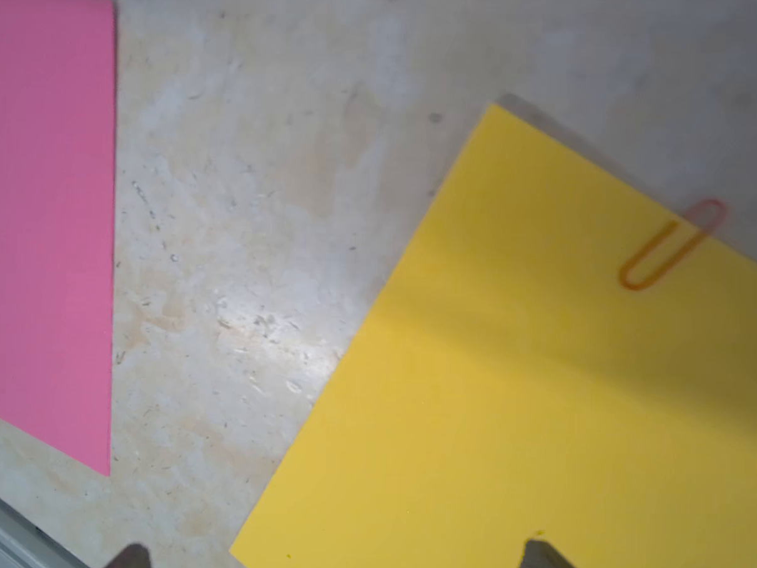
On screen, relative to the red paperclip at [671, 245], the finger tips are lower.
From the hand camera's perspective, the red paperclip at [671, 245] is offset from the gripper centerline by 2.1 inches up.
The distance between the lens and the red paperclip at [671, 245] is 4.5 inches.
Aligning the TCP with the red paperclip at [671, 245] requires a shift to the right.
